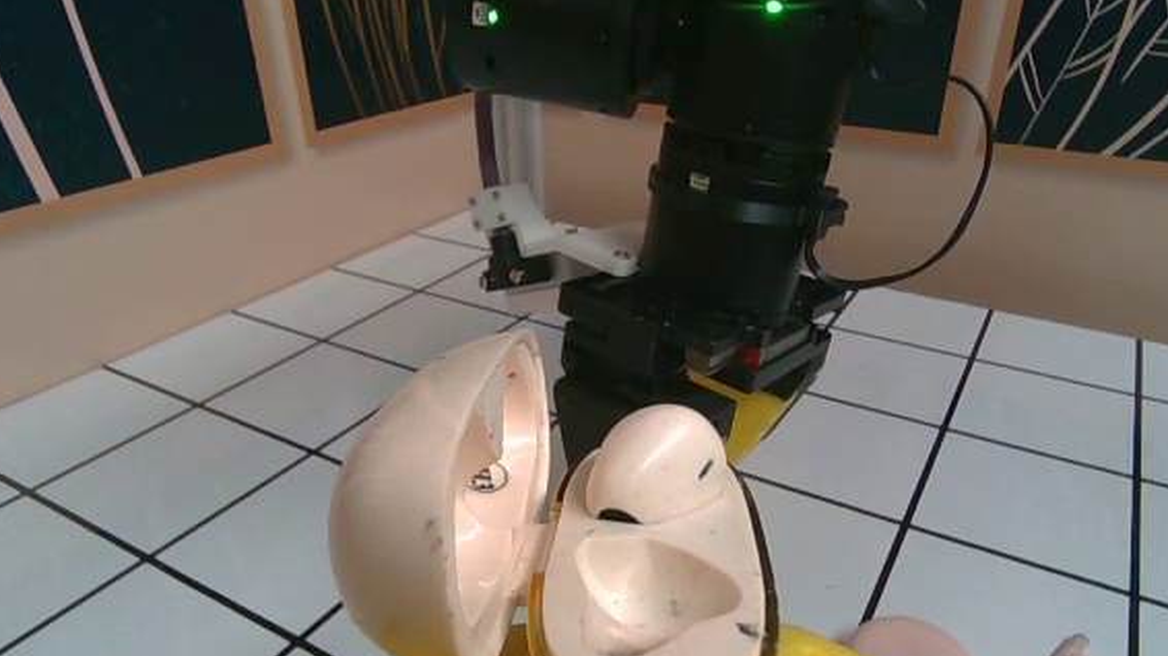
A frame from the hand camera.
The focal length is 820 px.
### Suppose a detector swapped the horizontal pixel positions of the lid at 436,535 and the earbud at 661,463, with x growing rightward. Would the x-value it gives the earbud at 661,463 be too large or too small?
Too small

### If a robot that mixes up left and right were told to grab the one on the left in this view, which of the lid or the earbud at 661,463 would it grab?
The earbud

